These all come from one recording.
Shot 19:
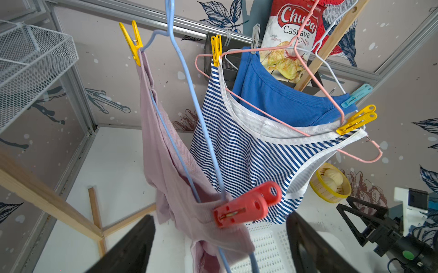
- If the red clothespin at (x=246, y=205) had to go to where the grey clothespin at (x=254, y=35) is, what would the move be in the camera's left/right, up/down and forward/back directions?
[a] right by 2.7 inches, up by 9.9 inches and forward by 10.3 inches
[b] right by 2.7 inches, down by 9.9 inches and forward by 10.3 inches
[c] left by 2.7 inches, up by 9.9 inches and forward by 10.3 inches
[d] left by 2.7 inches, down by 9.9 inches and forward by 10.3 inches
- a
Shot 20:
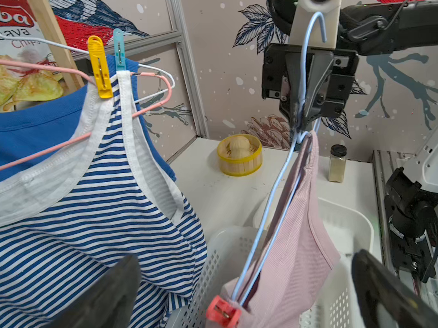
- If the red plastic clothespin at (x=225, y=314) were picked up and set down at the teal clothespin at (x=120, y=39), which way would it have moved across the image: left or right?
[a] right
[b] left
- b
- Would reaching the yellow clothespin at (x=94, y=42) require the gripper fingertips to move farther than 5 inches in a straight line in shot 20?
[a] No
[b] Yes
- b
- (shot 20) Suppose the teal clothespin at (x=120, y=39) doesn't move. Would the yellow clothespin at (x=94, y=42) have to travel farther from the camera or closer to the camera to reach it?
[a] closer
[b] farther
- b
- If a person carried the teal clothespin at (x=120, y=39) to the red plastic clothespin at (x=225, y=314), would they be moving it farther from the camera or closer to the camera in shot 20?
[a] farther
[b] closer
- b
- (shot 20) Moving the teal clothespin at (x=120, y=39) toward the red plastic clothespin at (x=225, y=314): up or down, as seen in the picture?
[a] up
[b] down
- b
